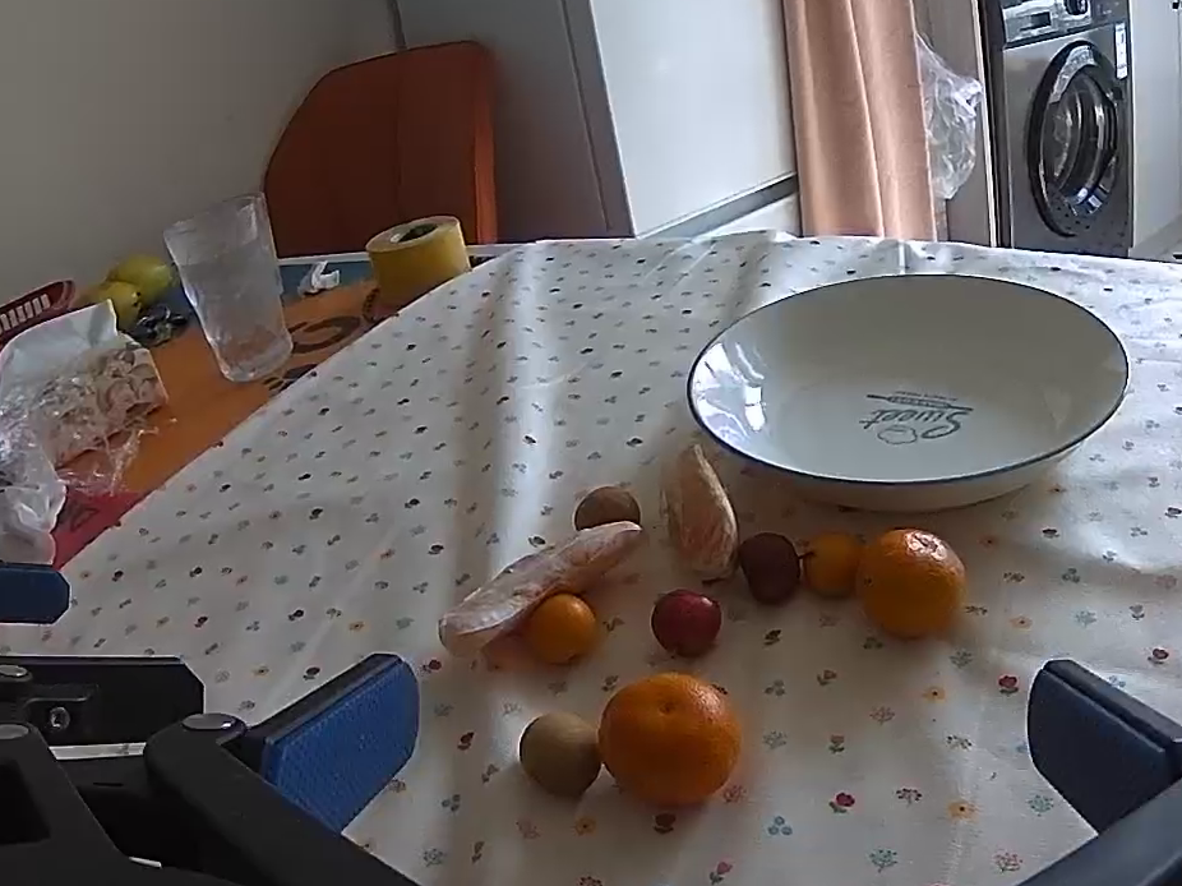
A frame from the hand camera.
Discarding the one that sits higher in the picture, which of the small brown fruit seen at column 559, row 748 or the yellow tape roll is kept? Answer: The small brown fruit
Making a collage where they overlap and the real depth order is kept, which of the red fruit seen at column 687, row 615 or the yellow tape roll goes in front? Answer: The red fruit
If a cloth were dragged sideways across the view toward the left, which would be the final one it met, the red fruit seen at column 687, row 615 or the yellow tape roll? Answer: The yellow tape roll
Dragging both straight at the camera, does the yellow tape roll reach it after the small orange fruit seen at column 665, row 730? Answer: Yes
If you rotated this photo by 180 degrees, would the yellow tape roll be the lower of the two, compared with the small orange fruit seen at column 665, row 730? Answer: Yes
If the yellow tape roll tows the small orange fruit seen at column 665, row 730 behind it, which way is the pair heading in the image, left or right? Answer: Left
